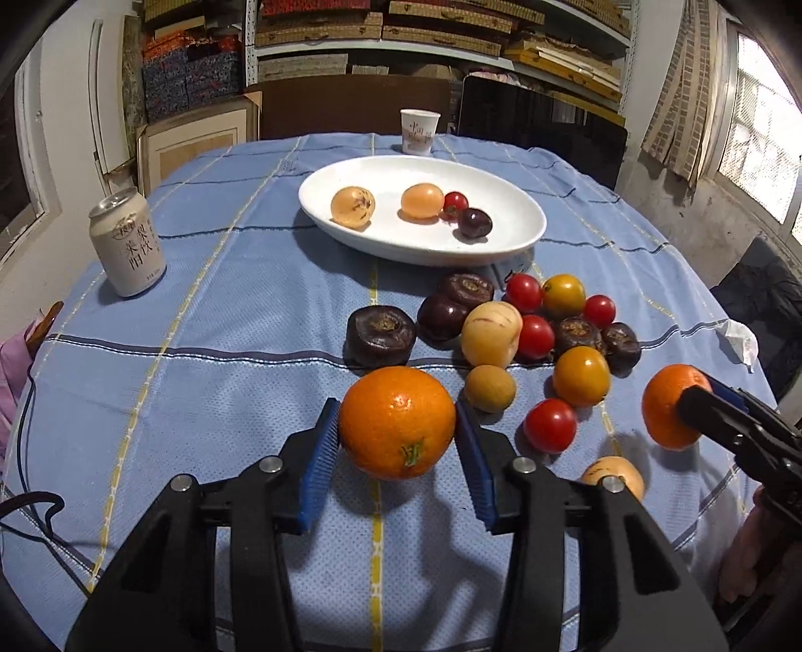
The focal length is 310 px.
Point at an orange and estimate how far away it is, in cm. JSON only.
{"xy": [396, 413], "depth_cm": 9.9}
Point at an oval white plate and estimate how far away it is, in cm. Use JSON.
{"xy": [519, 220], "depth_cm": 30.3}
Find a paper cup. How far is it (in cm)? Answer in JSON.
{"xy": [419, 125], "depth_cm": 45.6}
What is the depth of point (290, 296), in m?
0.223
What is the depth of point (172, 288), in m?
0.220
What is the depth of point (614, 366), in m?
0.197
